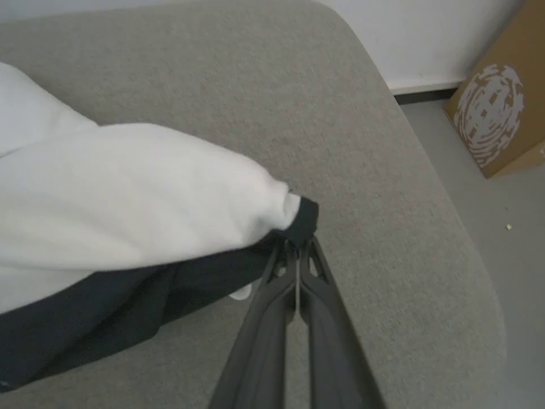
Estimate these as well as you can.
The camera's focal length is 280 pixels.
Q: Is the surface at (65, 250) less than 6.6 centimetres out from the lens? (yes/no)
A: No.
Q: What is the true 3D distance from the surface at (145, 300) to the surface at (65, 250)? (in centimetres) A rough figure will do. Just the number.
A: 5
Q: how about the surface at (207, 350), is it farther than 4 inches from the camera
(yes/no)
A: Yes.
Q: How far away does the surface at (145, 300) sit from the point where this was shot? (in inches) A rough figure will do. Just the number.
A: 7
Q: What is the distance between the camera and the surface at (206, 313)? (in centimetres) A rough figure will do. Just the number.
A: 19
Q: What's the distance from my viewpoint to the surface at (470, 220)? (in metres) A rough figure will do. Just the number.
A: 0.70
